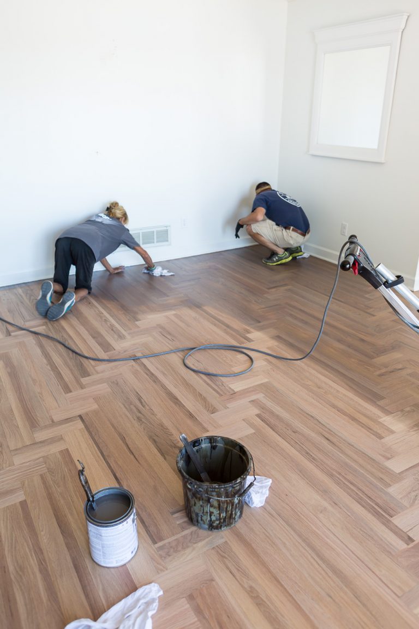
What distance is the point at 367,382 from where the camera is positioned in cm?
269

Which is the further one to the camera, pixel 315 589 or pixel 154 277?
pixel 154 277

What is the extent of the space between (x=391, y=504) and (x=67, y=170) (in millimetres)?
3572

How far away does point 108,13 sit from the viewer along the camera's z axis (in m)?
3.86

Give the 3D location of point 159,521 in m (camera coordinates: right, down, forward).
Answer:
(-0.19, 0.78, 1.78)

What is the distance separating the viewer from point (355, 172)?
4422 mm

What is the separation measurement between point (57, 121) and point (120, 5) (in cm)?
109

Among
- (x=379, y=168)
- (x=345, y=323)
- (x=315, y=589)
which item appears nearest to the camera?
(x=315, y=589)

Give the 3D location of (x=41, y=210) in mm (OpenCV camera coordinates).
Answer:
(-1456, -899, 4066)

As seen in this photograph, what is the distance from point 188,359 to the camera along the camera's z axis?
2928mm

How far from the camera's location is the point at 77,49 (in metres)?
3.83

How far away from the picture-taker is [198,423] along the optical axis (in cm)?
232

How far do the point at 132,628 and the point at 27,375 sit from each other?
1718 mm

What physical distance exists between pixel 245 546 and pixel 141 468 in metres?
0.58

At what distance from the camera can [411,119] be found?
384 cm

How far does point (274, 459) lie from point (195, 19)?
13.1ft

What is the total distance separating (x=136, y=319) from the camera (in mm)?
3514

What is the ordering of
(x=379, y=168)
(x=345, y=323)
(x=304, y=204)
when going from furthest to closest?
(x=304, y=204)
(x=379, y=168)
(x=345, y=323)

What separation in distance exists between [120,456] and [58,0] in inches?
139

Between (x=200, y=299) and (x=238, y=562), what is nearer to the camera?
(x=238, y=562)

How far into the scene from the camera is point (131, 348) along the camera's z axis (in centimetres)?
308

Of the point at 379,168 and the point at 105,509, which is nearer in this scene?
the point at 105,509

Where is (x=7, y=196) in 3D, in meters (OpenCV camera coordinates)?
(-1.67, -0.98, 3.89)
